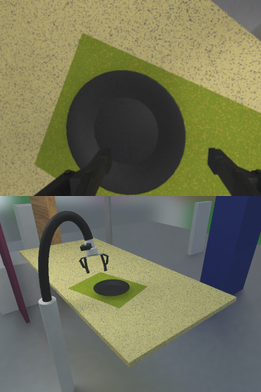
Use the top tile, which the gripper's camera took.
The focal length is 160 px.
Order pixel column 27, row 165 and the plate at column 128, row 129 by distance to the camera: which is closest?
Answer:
The plate at column 128, row 129
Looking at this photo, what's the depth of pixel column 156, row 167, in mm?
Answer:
Around 257 millimetres
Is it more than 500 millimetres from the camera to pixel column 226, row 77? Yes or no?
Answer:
No
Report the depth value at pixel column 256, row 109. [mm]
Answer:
Around 215 millimetres
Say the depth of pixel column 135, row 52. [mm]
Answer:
Around 276 millimetres
